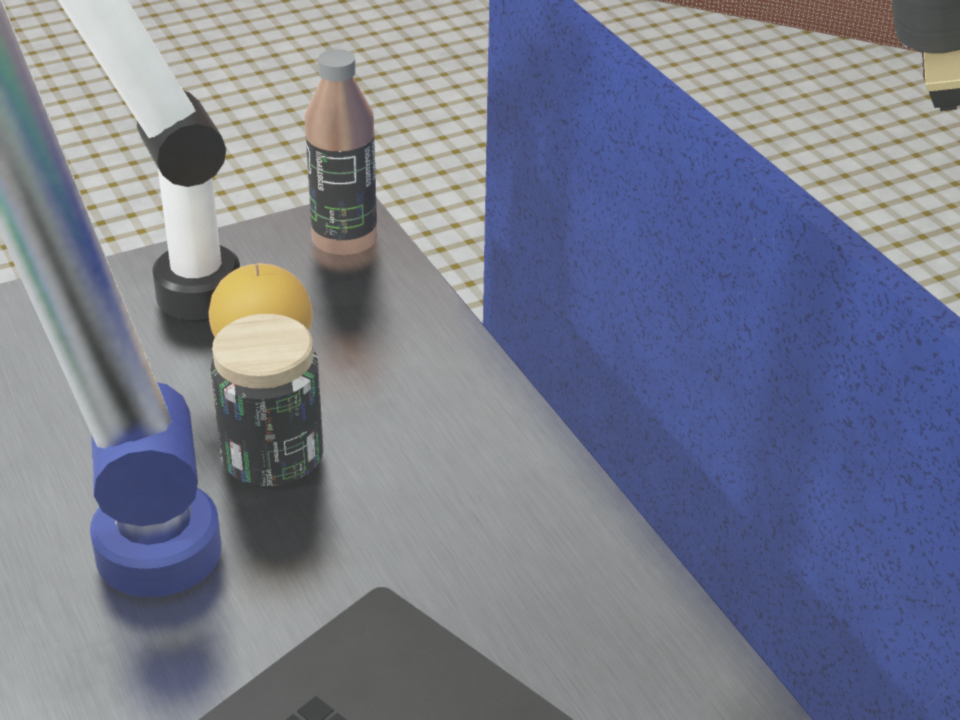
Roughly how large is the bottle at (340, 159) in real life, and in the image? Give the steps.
Actual size ≈ 17.8 cm
Opposite edges: (335, 49), (346, 254)
Size in the image = √((346 - 335)² + (254 - 49)²) = 205 px
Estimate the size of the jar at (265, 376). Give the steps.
Actual size ≈ 12.2 cm
Opposite edges: (261, 314), (272, 485)
Size in the image = √((272 - 261)² + (485 - 314)²) = 171 px
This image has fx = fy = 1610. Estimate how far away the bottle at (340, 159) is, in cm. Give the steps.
Distance = focal length × actual size / size in the image = 1610 × 17.8 / 205 = 139.8 cm
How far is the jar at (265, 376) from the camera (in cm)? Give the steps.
Distance = focal length × actual size / size in the image = 1610 × 12.2 / 171 = 114.9 cm
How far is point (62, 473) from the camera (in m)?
1.160
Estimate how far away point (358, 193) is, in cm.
134.6
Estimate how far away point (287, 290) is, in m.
1.226
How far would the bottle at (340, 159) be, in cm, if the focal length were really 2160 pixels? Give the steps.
Distance = focal length × actual size / size in the image = 2160 × 17.8 / 205 = 187.6 cm
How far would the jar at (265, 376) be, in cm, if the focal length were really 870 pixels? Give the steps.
Distance = focal length × actual size / size in the image = 870 × 12.2 / 171 = 62.1 cm
